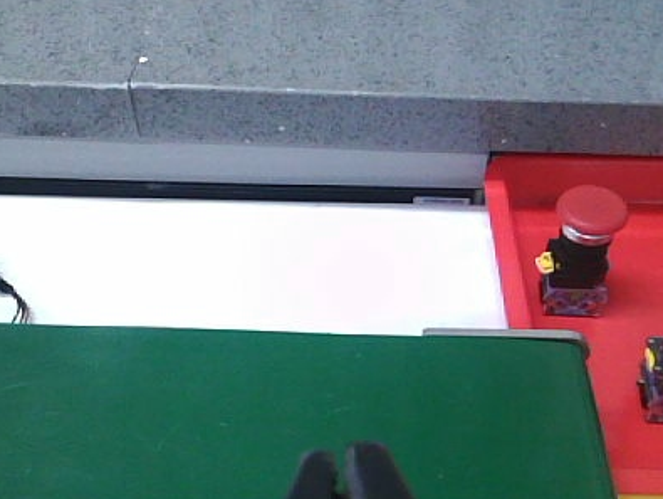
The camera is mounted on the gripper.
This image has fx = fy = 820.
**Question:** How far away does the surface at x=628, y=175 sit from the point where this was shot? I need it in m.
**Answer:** 0.528 m.

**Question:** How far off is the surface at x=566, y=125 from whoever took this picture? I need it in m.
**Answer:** 0.500 m.

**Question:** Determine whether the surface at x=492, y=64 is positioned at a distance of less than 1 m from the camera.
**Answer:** Yep.

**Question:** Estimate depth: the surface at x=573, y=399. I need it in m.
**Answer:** 0.366 m.

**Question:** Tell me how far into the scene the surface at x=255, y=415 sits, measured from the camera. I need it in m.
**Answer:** 0.362 m.

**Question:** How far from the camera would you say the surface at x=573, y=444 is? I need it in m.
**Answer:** 0.349 m.

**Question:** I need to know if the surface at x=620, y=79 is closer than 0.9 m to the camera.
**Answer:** Yep.

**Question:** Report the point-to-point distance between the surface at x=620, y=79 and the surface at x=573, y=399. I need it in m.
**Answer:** 0.229 m.

